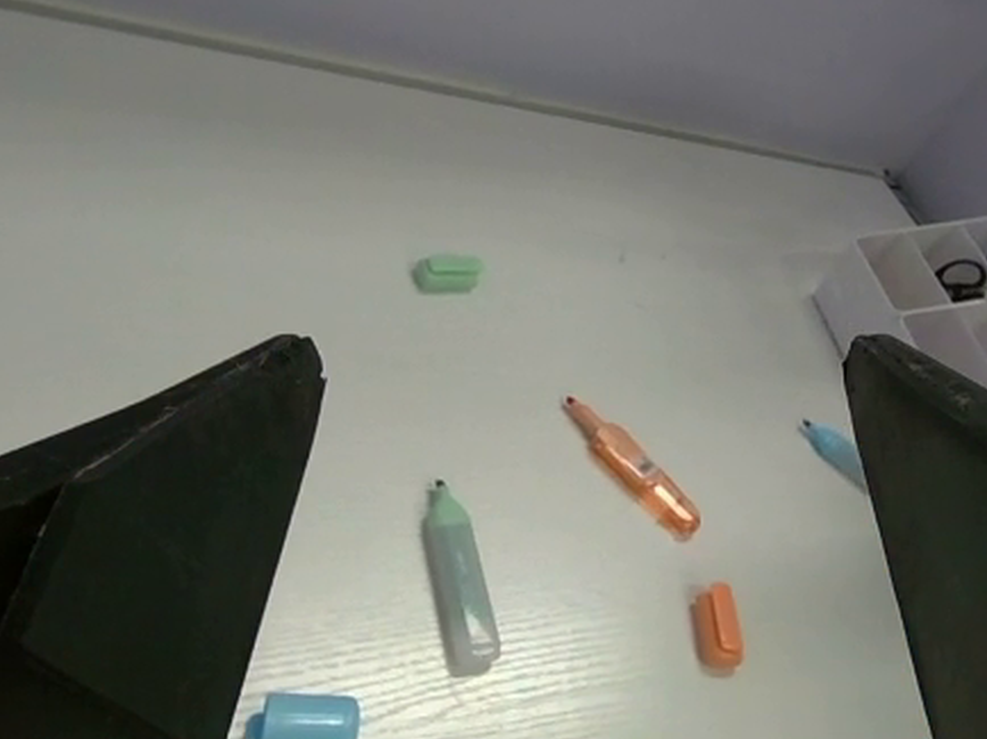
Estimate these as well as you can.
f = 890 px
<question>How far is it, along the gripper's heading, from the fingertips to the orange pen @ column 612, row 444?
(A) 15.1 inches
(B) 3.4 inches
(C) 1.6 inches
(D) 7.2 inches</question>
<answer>D</answer>
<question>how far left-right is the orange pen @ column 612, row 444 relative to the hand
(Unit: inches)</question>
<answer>Right by 0.2 inches</answer>
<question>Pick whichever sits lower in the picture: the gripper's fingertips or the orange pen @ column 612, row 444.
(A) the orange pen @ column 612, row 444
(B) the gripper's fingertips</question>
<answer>A</answer>
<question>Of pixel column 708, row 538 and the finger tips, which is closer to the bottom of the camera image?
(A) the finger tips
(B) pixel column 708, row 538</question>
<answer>B</answer>
